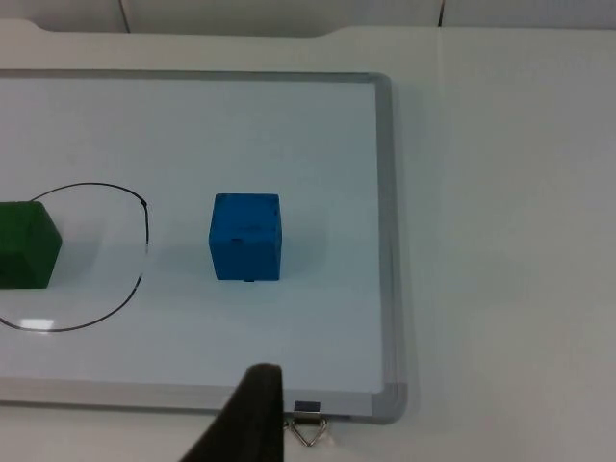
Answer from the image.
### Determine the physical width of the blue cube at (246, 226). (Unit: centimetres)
It's about 5.3 centimetres across.

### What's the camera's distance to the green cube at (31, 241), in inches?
I'd say 17.4 inches.

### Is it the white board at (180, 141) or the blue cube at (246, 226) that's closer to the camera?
The blue cube is closest.

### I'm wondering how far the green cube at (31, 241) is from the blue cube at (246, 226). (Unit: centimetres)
~16.2 centimetres

